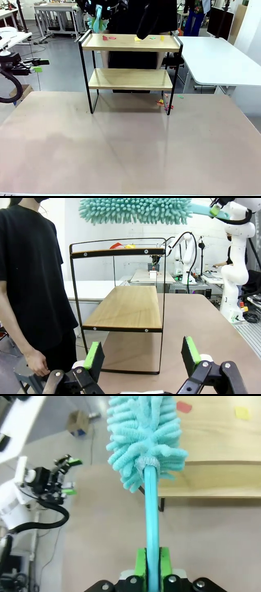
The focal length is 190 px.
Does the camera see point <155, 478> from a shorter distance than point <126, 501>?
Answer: yes
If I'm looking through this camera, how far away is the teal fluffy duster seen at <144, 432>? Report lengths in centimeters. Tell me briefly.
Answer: 14.0 centimeters or so.
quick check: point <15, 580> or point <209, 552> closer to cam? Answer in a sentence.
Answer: Point <209, 552> is in front.
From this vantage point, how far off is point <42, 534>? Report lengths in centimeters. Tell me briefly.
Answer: Maybe 192.8 centimeters.
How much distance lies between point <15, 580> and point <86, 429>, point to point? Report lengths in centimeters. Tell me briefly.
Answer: Close to 193.1 centimeters.
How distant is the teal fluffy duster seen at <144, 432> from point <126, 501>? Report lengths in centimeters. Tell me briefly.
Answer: About 55.4 centimeters apart.
